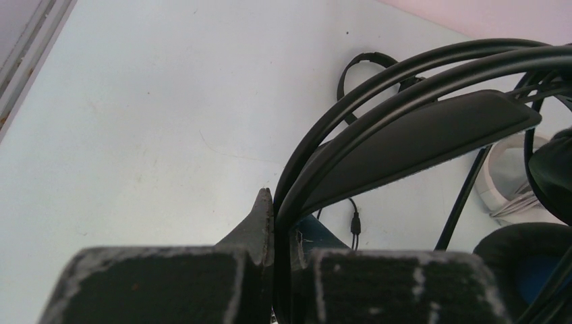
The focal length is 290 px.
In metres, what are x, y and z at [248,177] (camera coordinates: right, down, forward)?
(-0.059, 0.022, 0.434)

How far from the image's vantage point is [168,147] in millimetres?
416

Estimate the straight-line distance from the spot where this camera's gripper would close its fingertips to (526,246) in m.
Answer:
0.152

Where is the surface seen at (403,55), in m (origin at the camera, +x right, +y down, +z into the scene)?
(0.227, -0.211, 0.570)

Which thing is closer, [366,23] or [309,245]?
[309,245]

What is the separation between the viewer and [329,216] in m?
0.449

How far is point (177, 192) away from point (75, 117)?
174mm

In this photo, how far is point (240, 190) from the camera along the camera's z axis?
16.78 inches

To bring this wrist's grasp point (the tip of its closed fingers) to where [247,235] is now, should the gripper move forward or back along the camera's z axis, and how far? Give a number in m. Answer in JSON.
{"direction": "back", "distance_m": 0.062}

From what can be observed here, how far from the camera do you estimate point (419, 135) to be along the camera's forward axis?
0.300 feet

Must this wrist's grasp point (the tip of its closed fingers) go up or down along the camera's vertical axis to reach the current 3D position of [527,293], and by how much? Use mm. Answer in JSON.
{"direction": "down", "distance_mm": 55}

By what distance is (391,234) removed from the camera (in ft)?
1.533

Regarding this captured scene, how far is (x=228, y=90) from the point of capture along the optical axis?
46.1cm

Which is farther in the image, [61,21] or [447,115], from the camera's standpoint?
[61,21]

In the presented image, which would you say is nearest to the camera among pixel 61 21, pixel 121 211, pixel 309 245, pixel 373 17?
pixel 309 245

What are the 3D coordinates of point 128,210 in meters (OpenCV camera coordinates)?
(-0.212, 0.064, 0.383)

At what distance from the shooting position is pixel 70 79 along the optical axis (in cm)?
40.6

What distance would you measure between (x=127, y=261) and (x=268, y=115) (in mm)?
443

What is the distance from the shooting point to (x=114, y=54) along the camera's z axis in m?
0.430

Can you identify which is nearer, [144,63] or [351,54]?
[144,63]

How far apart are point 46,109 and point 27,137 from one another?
0.141ft

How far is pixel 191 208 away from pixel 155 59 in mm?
238

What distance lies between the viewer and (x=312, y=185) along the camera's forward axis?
92 millimetres

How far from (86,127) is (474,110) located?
1.495 ft

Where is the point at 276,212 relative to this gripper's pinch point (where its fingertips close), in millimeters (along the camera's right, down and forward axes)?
(-2, 0, -43)

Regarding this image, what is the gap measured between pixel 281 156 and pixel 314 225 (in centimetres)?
36.0

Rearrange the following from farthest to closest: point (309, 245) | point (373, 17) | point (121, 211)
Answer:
point (373, 17) → point (121, 211) → point (309, 245)
